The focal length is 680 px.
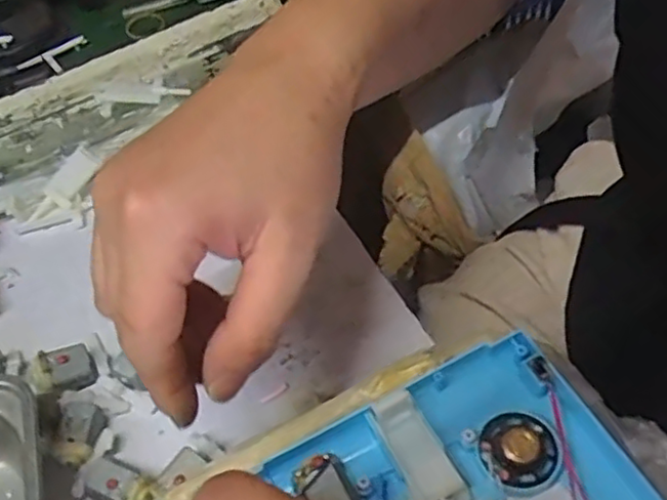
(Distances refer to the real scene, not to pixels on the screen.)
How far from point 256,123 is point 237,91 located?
2.0cm

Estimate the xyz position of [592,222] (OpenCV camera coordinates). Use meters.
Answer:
(0.149, -0.016, 0.399)

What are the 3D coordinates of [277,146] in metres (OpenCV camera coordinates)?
(-0.018, -0.033, 0.215)

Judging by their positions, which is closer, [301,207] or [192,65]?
[301,207]

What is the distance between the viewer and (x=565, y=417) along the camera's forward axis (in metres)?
0.271

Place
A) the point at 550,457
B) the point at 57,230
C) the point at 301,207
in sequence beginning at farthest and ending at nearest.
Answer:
the point at 57,230
the point at 550,457
the point at 301,207

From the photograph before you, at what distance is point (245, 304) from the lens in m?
0.219

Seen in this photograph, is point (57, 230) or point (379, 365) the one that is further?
point (57, 230)

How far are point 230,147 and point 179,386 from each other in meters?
0.084

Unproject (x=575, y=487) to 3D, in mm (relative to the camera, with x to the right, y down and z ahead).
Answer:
(89, 87, 255)

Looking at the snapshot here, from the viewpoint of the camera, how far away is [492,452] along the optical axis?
26.0 cm

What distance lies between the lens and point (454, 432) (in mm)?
275

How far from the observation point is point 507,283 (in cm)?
41.5

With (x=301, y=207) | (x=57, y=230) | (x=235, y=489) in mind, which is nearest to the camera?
(x=235, y=489)

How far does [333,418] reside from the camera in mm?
271

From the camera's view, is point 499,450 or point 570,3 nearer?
point 499,450

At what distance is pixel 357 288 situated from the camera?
342mm

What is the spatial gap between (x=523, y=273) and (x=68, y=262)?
26.9 centimetres

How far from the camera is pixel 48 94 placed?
447 mm

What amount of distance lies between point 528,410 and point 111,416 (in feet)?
0.628

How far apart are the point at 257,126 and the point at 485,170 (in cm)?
36.3

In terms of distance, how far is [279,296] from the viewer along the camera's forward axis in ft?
0.728

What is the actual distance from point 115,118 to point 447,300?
0.810 ft
